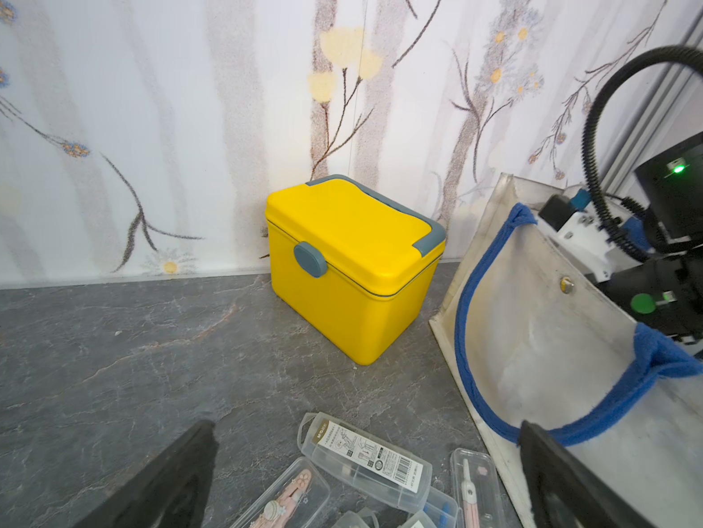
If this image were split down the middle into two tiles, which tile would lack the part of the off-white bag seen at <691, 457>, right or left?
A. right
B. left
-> B.
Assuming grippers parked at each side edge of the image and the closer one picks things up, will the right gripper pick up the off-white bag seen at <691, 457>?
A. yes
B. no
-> A.
